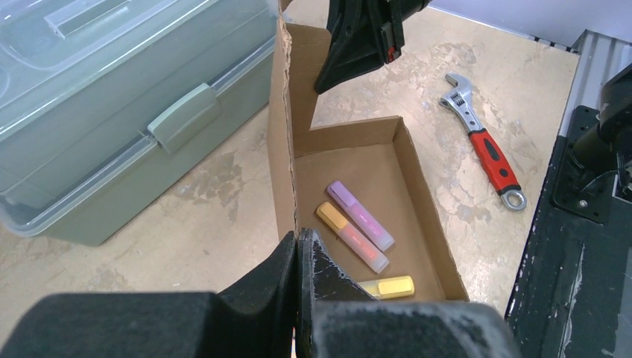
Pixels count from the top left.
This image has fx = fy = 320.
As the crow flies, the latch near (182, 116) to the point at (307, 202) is 19.7 cm.
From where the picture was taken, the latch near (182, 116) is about 38.2 cm away.
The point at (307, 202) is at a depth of 45.9 cm.
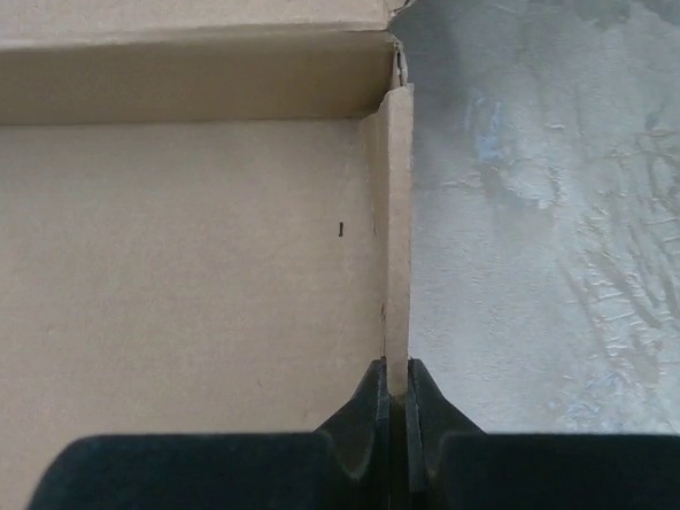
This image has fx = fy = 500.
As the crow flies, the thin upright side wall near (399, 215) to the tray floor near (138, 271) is 10.3 cm.
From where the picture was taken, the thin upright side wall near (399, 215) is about 11.9 cm away.
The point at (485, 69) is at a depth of 15.8 cm.
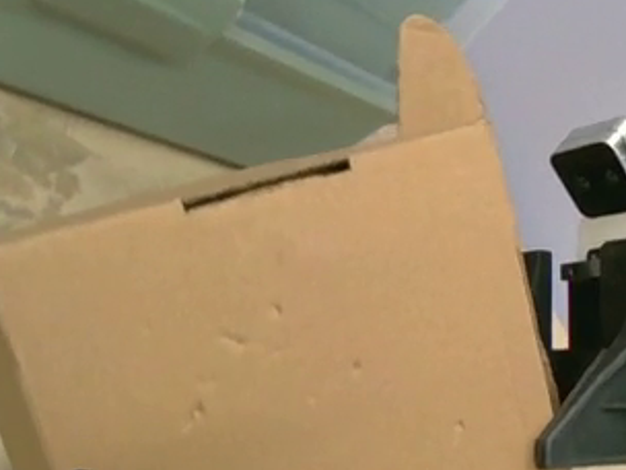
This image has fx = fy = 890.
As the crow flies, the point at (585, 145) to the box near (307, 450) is 21.9 cm.
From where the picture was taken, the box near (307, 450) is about 29.1 cm away.
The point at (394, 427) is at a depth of 30.4 cm.
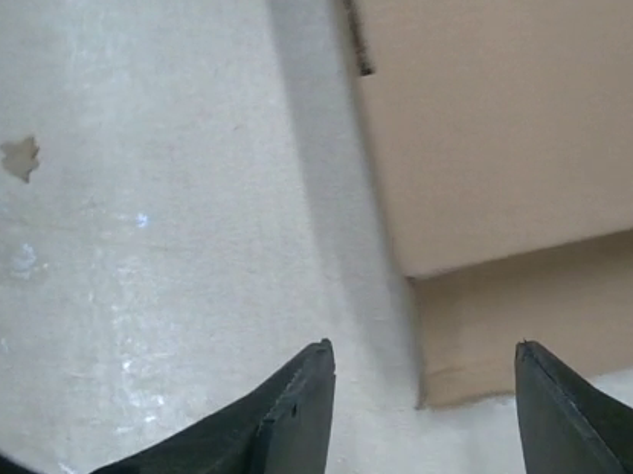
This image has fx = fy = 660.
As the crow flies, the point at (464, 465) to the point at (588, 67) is 15.8 cm.
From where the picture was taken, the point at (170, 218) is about 26.0 cm away.
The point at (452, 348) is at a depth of 25.4 cm.
